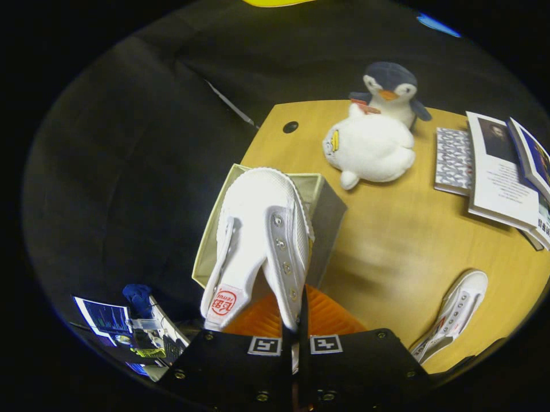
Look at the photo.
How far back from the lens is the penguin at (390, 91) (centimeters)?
It's 22.3 centimeters away.
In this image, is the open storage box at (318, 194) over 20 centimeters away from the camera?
Yes
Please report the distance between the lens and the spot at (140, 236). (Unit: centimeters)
I'd say 75.2 centimeters.
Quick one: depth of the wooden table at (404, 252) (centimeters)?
Its depth is about 28.2 centimeters.
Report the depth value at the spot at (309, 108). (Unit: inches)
About 22.1 inches from the camera.
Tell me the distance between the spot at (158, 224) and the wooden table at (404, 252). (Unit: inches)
My estimate is 39.0 inches.
